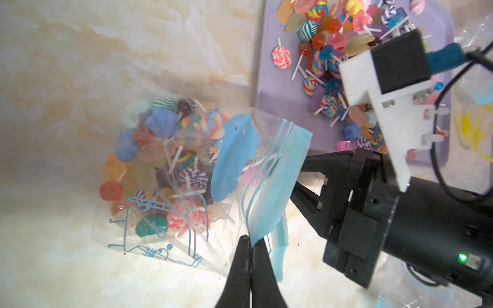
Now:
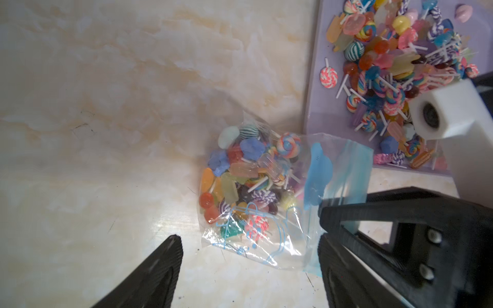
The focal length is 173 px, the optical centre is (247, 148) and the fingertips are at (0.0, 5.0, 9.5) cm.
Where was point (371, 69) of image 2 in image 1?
[324, 48]
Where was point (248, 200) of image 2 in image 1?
[175, 185]
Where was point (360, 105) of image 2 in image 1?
[317, 87]
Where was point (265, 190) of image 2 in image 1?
[191, 168]
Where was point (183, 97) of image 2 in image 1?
[105, 68]
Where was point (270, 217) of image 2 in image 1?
[204, 206]
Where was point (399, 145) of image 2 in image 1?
[363, 131]
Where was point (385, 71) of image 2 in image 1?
[340, 51]
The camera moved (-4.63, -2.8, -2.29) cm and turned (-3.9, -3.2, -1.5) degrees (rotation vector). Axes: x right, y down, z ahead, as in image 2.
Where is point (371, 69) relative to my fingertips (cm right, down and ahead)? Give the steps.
In image 1: (324, 48)
Lens distortion: small
Corrected for the turn = (324, 48) rotated by (3.9, 3.2, 1.5) degrees = (343, 31)
Shift in y = 31 − 69 = -38 px
Pixels from centre = 31 − 148 = -117 px
Depth = (focal length × move down − pixels from centre × move ahead) / shift = (173 × (-2.8) − (-117) × (-2.29)) / (-38) = (-484.4 − 267.93) / (-38) = -752.33 / (-38) = 19.8 cm
Right of the camera ≈ 14.3 cm
Down from the camera ≈ -8.5 cm
From the fingertips = (right, down, depth) − fingertips = (14.3, -8.5, 19.8) − (0.0, 5.0, 9.5) = (14.3, -13.5, 10.3) cm
Between the fingers? no
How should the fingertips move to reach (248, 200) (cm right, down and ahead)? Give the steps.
In image 1: (175, 185)
Lens distortion: small
Corrected for the turn = (175, 185) rotated by (3.9, 3.2, 1.5) degrees = (186, 170)
Shift in x = 186 − 248 = -62 px
Pixels from centre = 186 − 247 = -61 px
Depth = (focal length × move right − pixels from centre × move ahead) / shift = (173 × (-4.63) − (-61) × (-2.29)) / (-62) = (-800.99 − 139.69) / (-62) = -940.68 / (-62) = 15.2 cm
Right of the camera ≈ 0.1 cm
Down from the camera ≈ 4.3 cm
From the fingertips = (right, down, depth) − fingertips = (0.1, 4.3, 15.2) − (0.0, 5.0, 9.5) = (0.1, -0.7, 5.7) cm
Between the fingers? no
